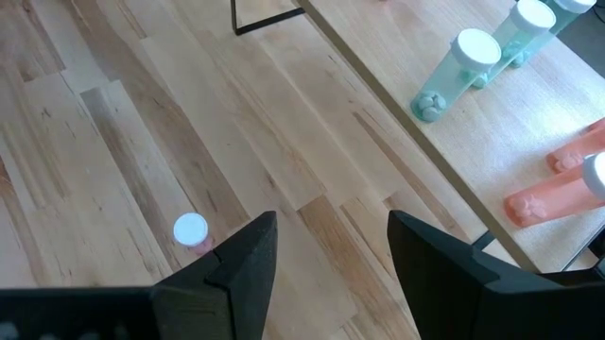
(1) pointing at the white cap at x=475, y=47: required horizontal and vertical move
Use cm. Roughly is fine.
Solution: right 8cm, then up 6cm
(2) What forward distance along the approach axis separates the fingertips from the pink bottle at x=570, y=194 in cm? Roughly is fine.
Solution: 5cm
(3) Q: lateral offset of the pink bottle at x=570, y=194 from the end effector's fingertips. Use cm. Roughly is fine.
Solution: right 13cm
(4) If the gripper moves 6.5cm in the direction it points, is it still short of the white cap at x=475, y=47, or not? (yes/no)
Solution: yes
